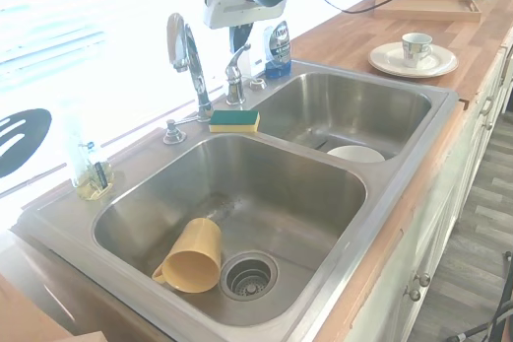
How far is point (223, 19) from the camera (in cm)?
79.9
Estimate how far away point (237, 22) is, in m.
0.83
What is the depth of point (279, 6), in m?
0.88
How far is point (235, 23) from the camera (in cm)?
83.0
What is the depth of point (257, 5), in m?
0.84
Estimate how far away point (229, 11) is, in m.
0.80
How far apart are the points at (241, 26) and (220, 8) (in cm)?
9.1
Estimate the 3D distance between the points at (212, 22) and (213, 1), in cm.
4.4
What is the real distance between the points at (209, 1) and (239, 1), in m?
0.06
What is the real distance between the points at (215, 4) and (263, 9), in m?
0.13
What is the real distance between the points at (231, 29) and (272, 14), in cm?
9.7
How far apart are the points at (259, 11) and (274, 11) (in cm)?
4.3
